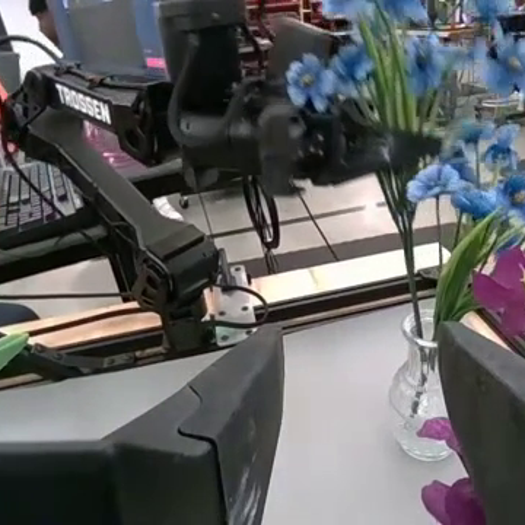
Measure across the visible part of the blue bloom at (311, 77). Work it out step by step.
Physical size: about 2.9 cm
Opposite edges: (300, 105), (319, 61)
Size in the image = sqrt((319 - 300)^2 + (105 - 61)^2) = 48 px
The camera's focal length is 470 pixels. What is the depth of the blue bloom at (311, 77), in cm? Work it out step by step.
Distance from the camera = focal length * physical size / size in the image = 470 * 2.9 / 48 = 28.4 cm
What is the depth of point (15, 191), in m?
0.918
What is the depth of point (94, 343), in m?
0.607
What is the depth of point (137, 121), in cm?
41.7
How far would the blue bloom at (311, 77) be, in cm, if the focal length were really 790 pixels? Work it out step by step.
Distance from the camera = focal length * physical size / size in the image = 790 * 2.9 / 48 = 47.7 cm
